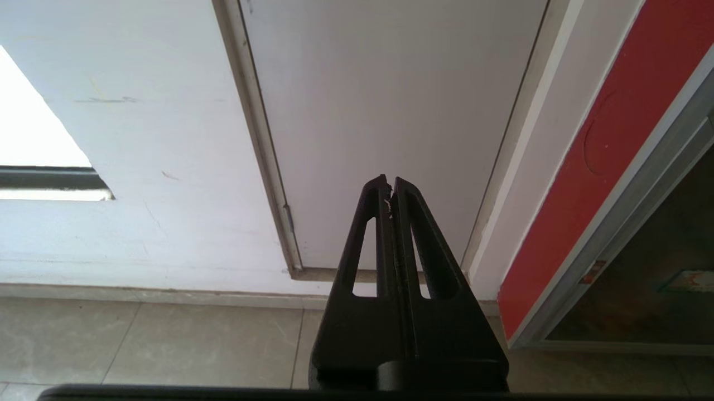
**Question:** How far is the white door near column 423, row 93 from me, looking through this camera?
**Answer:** 717 millimeters

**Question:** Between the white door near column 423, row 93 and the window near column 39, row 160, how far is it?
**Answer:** 1007 millimeters

